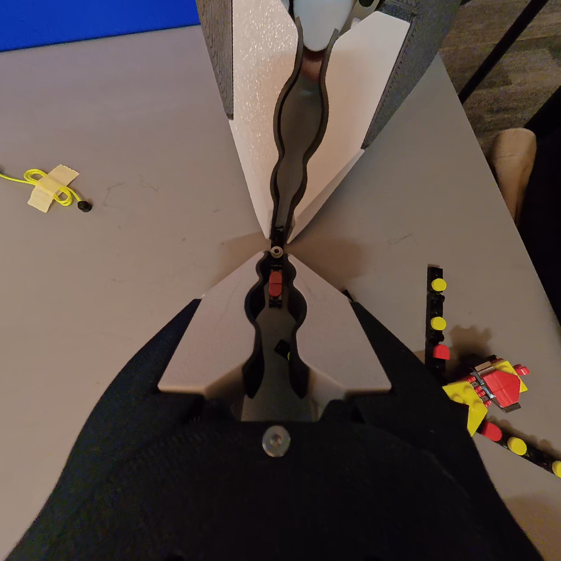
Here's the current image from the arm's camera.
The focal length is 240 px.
**Please compute the straight-line distance between pixel (346,3) and pixel (543,93). In inches, please.**
72.2 inches

**i need the depth for pixel (509,370)
In inches, please.**
4.8 inches

**What's the camera's distance to pixel (300,305), in inches?**
4.0 inches

**Looking at this photo, what's the depth of pixel (543,93), in inches?**
45.4 inches

